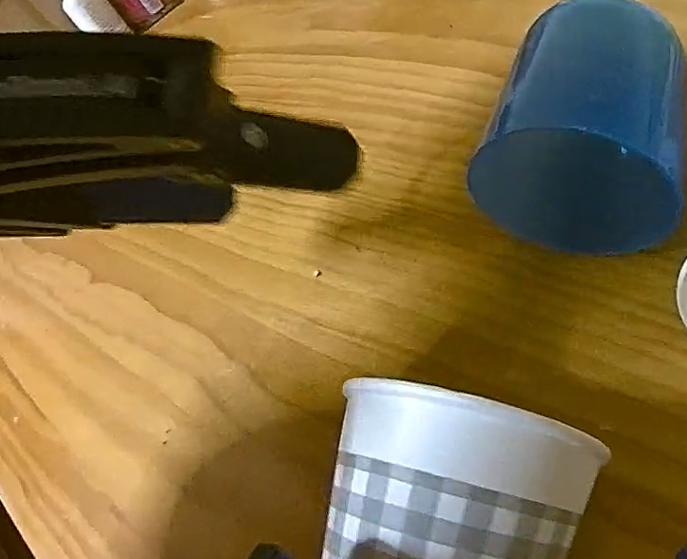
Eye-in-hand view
From the camera's viewpoint, the closer of the point at (x=262, y=490) and the point at (x=95, y=513) is the point at (x=262, y=490).
The distance of the point at (x=361, y=260) from the point at (x=264, y=549) is about 15.7 cm.
With the point at (x=361, y=260) set to zero depth, the point at (x=60, y=407) sits at 5.2 cm.
The 3D distance between the point at (x=95, y=513) and the point at (x=60, y=407) comes to 7.7 cm.
The distance from the camera to the point at (x=107, y=220) comes out to 19.0 cm.
